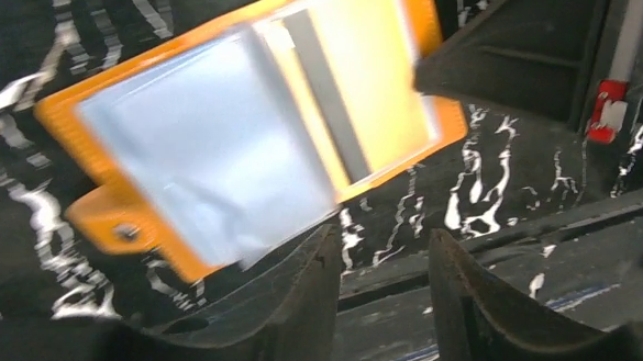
1. what sideways move puts the gripper in line with the card holder located at 256,121 in inches? Leave out the unit. Positive means right.
-2.1
2. How far in front of the end effector tip, along its axis, is the card holder located at 256,121 in inches? Leave out the unit.
2.5
